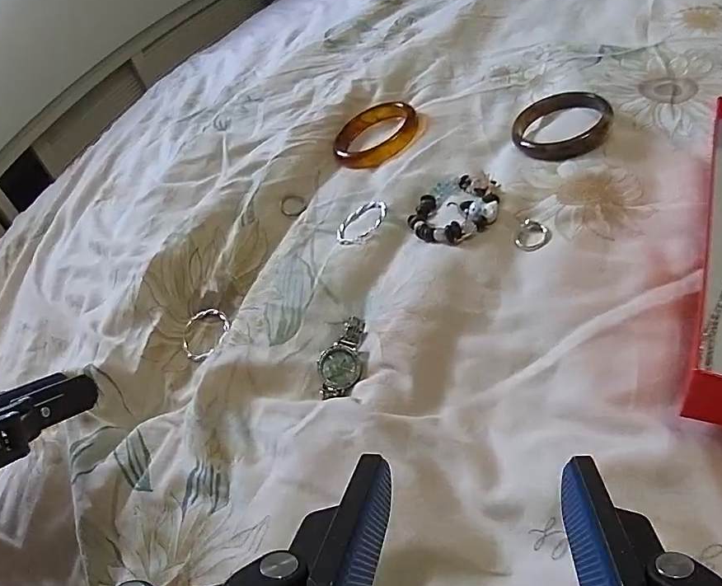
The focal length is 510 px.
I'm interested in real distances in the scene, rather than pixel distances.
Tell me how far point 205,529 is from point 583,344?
21.0 cm

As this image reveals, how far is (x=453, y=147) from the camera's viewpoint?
0.372 m

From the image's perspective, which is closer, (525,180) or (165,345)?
(525,180)

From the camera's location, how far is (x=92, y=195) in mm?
612

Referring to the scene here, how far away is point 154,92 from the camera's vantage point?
96.7 cm

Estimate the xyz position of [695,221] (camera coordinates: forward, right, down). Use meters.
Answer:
(0.243, 0.187, -0.046)

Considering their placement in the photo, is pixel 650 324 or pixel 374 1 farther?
pixel 374 1

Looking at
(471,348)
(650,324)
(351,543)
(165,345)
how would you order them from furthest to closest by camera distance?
(165,345) > (471,348) > (650,324) > (351,543)

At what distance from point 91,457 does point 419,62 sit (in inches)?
17.60

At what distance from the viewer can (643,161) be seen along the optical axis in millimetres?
286

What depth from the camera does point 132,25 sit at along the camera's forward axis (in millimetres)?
1450

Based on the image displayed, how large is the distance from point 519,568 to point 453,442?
0.067 m

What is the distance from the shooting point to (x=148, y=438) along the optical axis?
0.288m

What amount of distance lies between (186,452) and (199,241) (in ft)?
0.587

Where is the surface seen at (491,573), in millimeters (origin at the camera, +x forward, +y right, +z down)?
(169, 46, 107)

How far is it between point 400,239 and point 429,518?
184 millimetres

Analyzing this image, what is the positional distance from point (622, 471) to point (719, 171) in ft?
0.670

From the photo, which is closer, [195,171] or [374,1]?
[195,171]

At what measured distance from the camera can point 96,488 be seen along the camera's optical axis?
0.259 meters

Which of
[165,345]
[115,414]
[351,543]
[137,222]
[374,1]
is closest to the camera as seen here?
[351,543]

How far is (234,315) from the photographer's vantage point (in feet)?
1.142

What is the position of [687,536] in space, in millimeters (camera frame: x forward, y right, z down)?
(144, 118, 91)

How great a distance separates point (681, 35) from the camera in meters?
0.394
